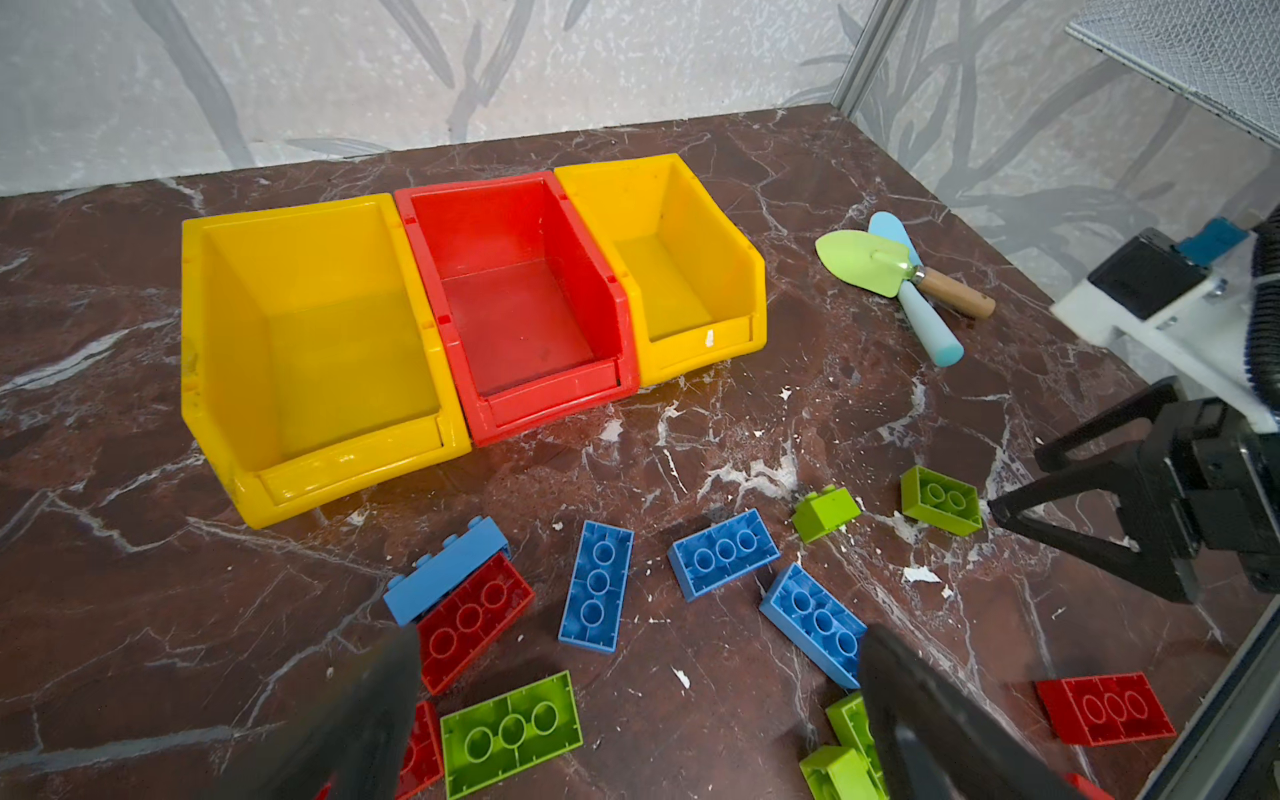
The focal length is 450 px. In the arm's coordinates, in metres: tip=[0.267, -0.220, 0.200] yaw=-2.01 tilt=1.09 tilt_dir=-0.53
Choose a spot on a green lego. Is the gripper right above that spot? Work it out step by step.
Green lego: at (940, 501)
Spot straight below the gripper: (576, 707)
Gap right in the picture ≈ 0.259 m
Gap up in the picture ≈ 0.121 m
Picture right, in the arm's axes = (cos(yaw), sin(yaw)) = (cos(-2.01), sin(-2.01)) = (-0.425, -0.905)
Picture up, in the arm's axes = (-sin(yaw), cos(yaw)) = (0.905, -0.425)
Move = gap right × picture right + gap up × picture up = 0.259 × (-0.425, -0.905) + 0.121 × (0.905, -0.425) = (-0.001, -0.286) m
Goal = tip + move = (0.267, -0.220) + (-0.001, -0.286) = (0.266, -0.506) m
Distance to move = √((-0.001)² + (-0.286)²) = 0.286 m
Lined up (within 0.02 m)? 0.286 ≥ 0.02, so no
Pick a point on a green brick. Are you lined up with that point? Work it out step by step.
Green brick: at (829, 509)
Spot straight below the gripper: (576, 707)
Gap right in the picture ≈ 0.161 m
Gap up in the picture ≈ 0.104 m
Picture right, in the arm's axes = (cos(yaw), sin(yaw)) = (cos(-2.01), sin(-2.01)) = (-0.425, -0.905)
Picture up, in the arm's axes = (-sin(yaw), cos(yaw)) = (0.905, -0.425)
Move = gap right × picture right + gap up × picture up = 0.161 × (-0.425, -0.905) + 0.104 × (0.905, -0.425) = (0.026, -0.190) m
Goal = tip + move = (0.267, -0.220) + (0.026, -0.190) = (0.293, -0.410) m
Distance to move = √(0.026² + (-0.190)²) = 0.192 m
Lined up (within 0.02 m)? 0.192 ≥ 0.02, so no
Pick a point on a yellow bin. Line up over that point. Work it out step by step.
Yellow bin: at (322, 407)
Spot straight below the gripper: (576, 707)
Gap right in the picture ≈ -0.186 m
Gap up in the picture ≈ 0.165 m
Picture right, in the arm's axes = (cos(yaw), sin(yaw)) = (cos(-2.01), sin(-2.01)) = (-0.425, -0.905)
Picture up, in the arm's axes = (-sin(yaw), cos(yaw)) = (0.905, -0.425)
Move = gap right × picture right + gap up × picture up = -0.186 × (-0.425, -0.905) + 0.165 × (0.905, -0.425) = (0.228, 0.098) m
Goal = tip + move = (0.267, -0.220) + (0.228, 0.098) = (0.495, -0.122) m
Distance to move = √(0.228² + 0.098²) = 0.248 m
Lined up before moving (within 0.02 m)? 0.248 ≥ 0.02, so no
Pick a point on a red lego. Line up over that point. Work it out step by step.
Red lego: at (1104, 709)
Spot straight below the gripper: (576, 707)
Gap right in the picture ≈ 0.320 m
Gap up in the picture ≈ -0.001 m
Picture right, in the arm's axes = (cos(yaw), sin(yaw)) = (cos(-2.01), sin(-2.01)) = (-0.425, -0.905)
Picture up, in the arm's axes = (-sin(yaw), cos(yaw)) = (0.905, -0.425)
Move = gap right × picture right + gap up × picture up = 0.320 × (-0.425, -0.905) + (-0.001) × (0.905, -0.425) = (-0.137, -0.289) m
Goal = tip + move = (0.267, -0.220) + (-0.137, -0.289) = (0.130, -0.509) m
Distance to move = √((-0.137)² + (-0.289)²) = 0.320 m
Lined up before moving (within 0.02 m)? 0.320 ≥ 0.02, so no
